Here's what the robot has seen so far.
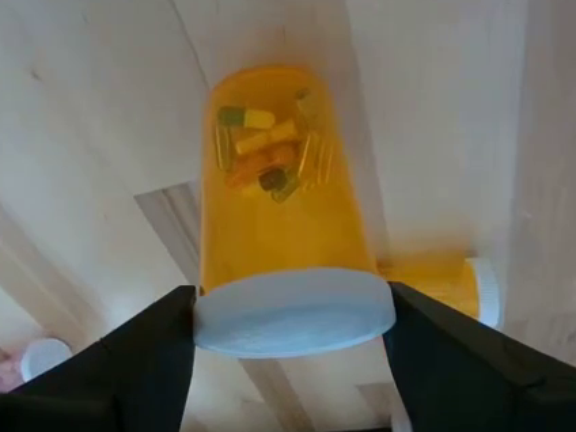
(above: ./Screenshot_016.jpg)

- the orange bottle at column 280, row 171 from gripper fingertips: 33 millimeters
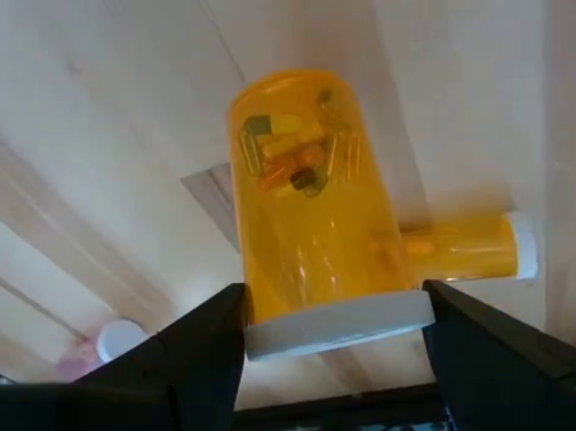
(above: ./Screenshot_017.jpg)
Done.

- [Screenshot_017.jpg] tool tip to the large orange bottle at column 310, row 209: 28 millimeters
